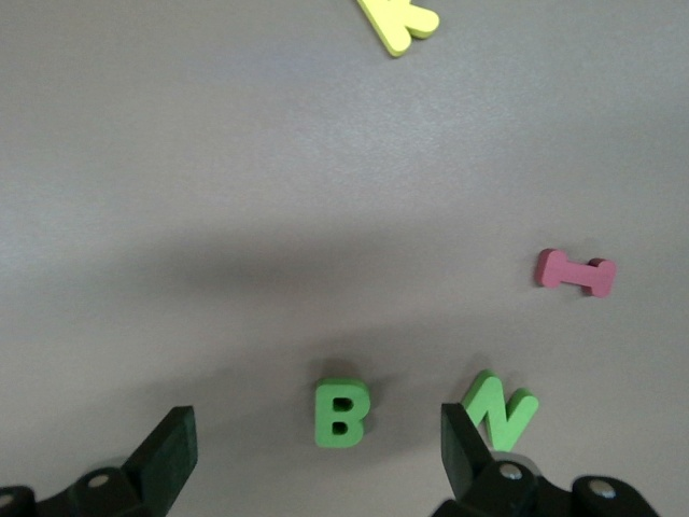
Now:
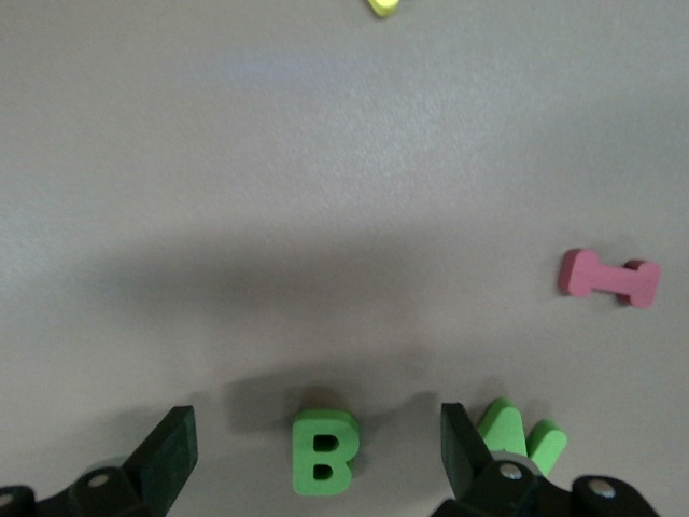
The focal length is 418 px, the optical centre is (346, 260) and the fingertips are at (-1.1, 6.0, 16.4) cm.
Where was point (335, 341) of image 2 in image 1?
[350, 322]
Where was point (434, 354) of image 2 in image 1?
[432, 334]
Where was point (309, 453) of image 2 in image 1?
[329, 413]
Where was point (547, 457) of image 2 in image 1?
[522, 418]
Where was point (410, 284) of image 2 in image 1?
[413, 276]
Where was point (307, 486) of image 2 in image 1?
[326, 439]
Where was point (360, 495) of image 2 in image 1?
[370, 448]
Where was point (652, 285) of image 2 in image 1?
[610, 280]
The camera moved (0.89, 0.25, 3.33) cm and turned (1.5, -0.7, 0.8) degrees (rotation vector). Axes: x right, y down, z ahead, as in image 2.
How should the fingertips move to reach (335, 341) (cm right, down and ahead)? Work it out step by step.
Same point in image 1: (350, 322)
Lens distortion: small
Without the rotation = (350, 322) rotated by (-1.5, 0.7, -0.8) degrees = (356, 333)
Parallax in x = 356 - 335 = 21 px
Pixels from centre = 356 - 346 = 10 px
Depth = (focal length · move right - pixels from centre · move ahead) / parallax = (418 · 0.89 - 10 · 3.33) / 21 = (372.02 - 33.3) / 21 = 338.72 / 21 = 16.1 cm
Right of the camera = (x - centre x) · depth / focal length = (335 - 346) · 16.1 / 418 = -0.4 cm
Down from the camera = (y - centre y) · depth / focal length = (341 - 260) · 16.1 / 418 = 3.1 cm
Offset = (right, down, depth) - fingertips = (-0.4, 3.1, 16.1) - (-1.1, 6.0, 16.4) = (0.7, -2.9, -0.3) cm
Between the fingers? no
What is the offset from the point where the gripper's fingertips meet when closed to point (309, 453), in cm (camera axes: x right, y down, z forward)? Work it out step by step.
Same point in image 1: (329, 413)
Lens distortion: small
Without the rotation = (329, 413) rotated by (-1.5, 0.7, -0.8) degrees = (336, 426)
Parallax in x = 336 - 309 = 27 px
Pixels from centre = 336 - 346 = -10 px
Depth = (focal length · move right - pixels from centre · move ahead) / parallax = (418 · 0.89 - (-10) · 3.33) / 27 = (372.02 - (-33.3)) / 27 = 405.32 / 27 = 15.0 cm
Right of the camera = (x - centre x) · depth / focal length = (309 - 346) · 15.0 / 418 = -1.3 cm
Down from the camera = (y - centre y) · depth / focal length = (453 - 260) · 15.0 / 418 = 6.9 cm
Offset = (right, down, depth) - fingertips = (-1.3, 6.9, 15.0) - (-1.1, 6.0, 16.4) = (-0.2, 0.9, -1.4) cm
Between the fingers? yes
